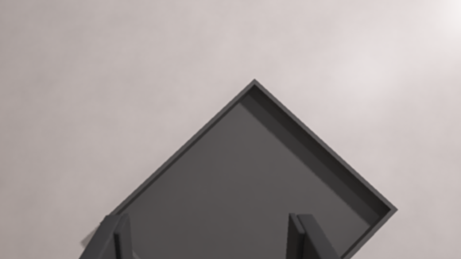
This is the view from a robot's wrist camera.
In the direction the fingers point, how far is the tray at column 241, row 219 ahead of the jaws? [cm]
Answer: 28.4 centimeters
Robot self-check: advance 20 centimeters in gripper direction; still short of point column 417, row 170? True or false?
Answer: True
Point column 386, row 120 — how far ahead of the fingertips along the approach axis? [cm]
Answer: 33.8 centimeters
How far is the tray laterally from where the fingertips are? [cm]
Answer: 4.2 centimeters to the right
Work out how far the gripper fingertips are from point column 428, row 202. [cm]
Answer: 41.1 centimeters
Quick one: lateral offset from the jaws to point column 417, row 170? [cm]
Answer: 26.9 centimeters to the right
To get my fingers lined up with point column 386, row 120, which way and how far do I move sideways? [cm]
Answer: 23.7 centimeters to the right
